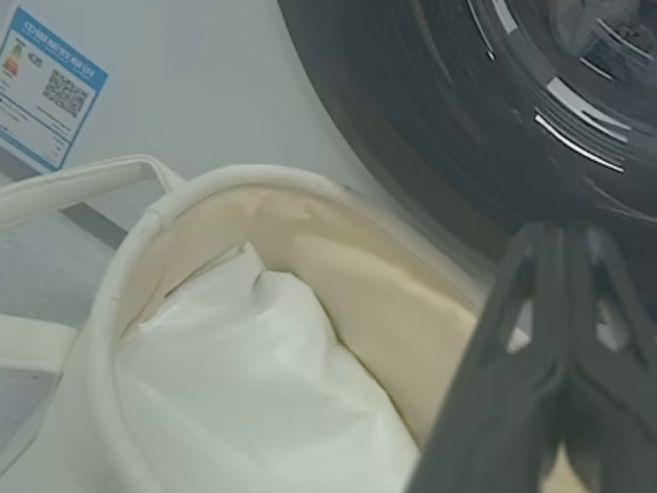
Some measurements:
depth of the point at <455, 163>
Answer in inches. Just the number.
18.5
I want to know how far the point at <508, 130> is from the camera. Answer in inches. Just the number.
18.2
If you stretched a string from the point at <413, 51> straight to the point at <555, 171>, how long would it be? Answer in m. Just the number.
0.109
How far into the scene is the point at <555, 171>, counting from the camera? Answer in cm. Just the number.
46.4
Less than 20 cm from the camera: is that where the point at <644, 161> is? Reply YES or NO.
NO
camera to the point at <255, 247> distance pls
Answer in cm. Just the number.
56.6
